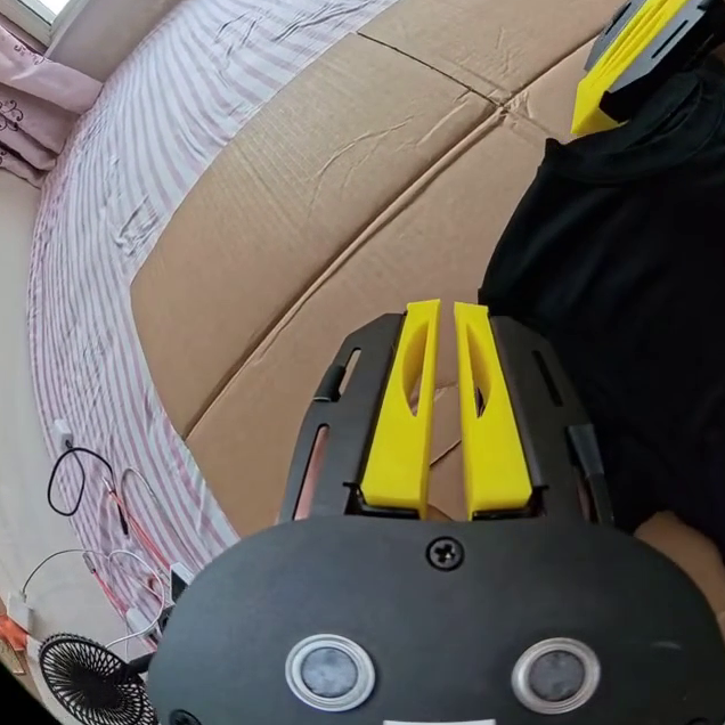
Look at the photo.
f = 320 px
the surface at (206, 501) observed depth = 0.43 m
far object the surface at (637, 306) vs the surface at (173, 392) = the surface at (173, 392)
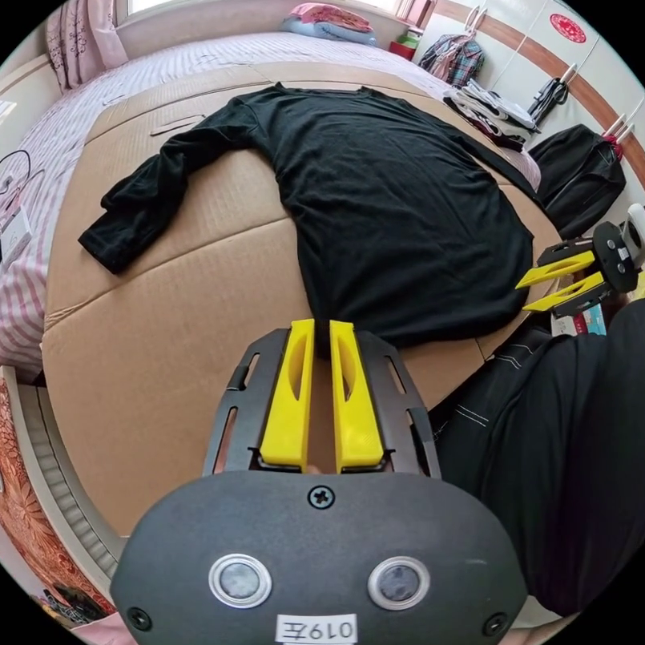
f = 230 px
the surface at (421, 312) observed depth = 0.29 m
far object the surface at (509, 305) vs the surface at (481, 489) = the surface at (509, 305)
